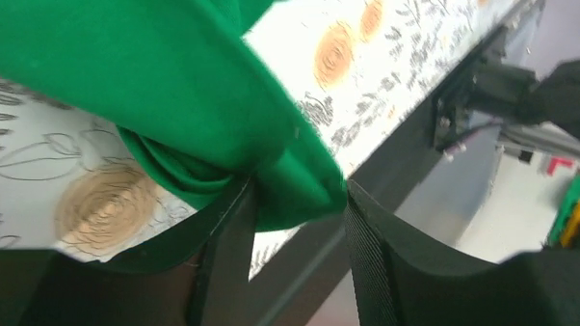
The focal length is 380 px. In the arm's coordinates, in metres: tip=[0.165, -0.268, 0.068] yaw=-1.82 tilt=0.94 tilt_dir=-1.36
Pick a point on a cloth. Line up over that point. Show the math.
Cloth: pixel (129, 2)
Spot straight below the gripper: (297, 186)
Offset right in the image ≈ -0.034 m
Offset up in the image ≈ 0.071 m
Image right, in the arm's axes = (cos(yaw), sin(yaw)) = (cos(-1.82), sin(-1.82)) = (-0.247, -0.969)
Image up, in the arm's axes = (-sin(yaw), cos(yaw)) = (0.969, -0.247)
Move = offset right * image right + offset up * image up = -0.034 * (-0.247, -0.969) + 0.071 * (0.969, -0.247) = (0.077, 0.015) m
Goal = tip + move = (0.165, -0.268) + (0.077, 0.015) = (0.242, -0.253) m
Distance to move = sqrt(0.077^2 + 0.015^2) = 0.078 m
Lined up before moving (within 0.02 m)? 0.078 >= 0.02, so no
